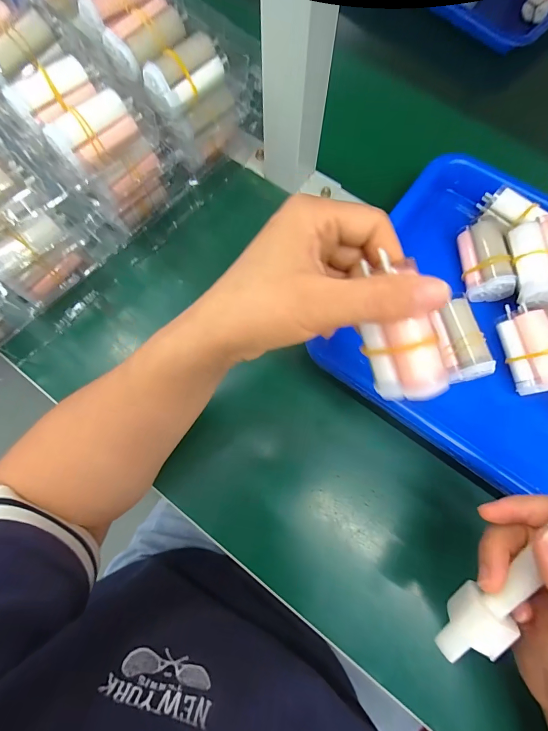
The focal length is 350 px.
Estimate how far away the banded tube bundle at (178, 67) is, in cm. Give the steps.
Edge pixels: (149, 95), (217, 51)
Physical span ≈ 6.3 cm
Span in pixels = √((217 − 149)² + (95 − 51)²) = 81 px
Distance from the camera = focal length × physical span ÷ span in pixels = 350 × 6.3 ÷ 81 = 27.2 cm
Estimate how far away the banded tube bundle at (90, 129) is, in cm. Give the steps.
Edge pixels: (60, 153), (127, 108)
Physical span ≈ 5.9 cm
Span in pixels = √((127 − 60)² + (153 − 108)²) = 81 px
Distance from the camera = focal length × physical span ÷ span in pixels = 350 × 5.9 ÷ 81 = 25.5 cm
